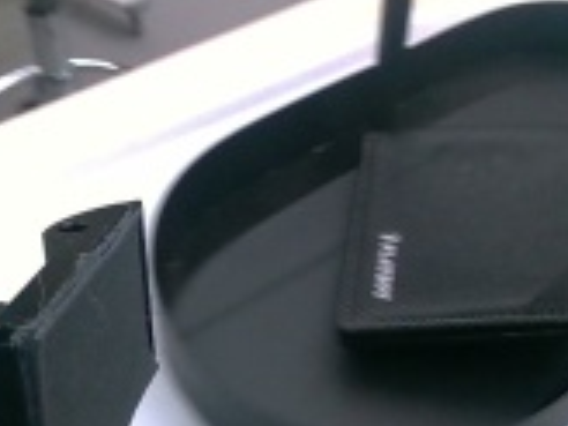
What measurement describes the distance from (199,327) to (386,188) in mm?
86

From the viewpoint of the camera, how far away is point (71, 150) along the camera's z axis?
0.34 metres

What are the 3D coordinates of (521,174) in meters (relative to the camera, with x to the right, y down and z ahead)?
(0.089, -0.014, 0.277)

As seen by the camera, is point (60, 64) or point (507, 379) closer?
point (507, 379)

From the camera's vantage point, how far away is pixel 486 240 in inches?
9.84

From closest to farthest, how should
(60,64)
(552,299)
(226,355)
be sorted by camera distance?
(552,299) < (226,355) < (60,64)

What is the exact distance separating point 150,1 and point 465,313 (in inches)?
65.09

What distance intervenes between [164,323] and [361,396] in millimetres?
66

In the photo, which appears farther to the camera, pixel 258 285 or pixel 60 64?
pixel 60 64

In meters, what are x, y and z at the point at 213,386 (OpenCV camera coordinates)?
(-0.019, 0.048, 0.209)

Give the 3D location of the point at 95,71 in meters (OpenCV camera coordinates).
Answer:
(-0.325, -0.245, 1.333)

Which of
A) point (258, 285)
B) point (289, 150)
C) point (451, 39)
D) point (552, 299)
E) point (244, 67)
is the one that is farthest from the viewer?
point (244, 67)

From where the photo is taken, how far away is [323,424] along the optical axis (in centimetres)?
22.7

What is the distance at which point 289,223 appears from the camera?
29.4cm

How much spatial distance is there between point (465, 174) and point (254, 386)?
112 mm

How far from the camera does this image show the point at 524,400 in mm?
232

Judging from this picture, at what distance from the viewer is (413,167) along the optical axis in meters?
0.29

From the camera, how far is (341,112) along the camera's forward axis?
0.32m

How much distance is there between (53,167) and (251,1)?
151.5 centimetres

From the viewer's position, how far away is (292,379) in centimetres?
24.0

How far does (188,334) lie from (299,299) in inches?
1.60

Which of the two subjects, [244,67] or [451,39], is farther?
[244,67]

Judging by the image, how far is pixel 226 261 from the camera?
27.9 centimetres
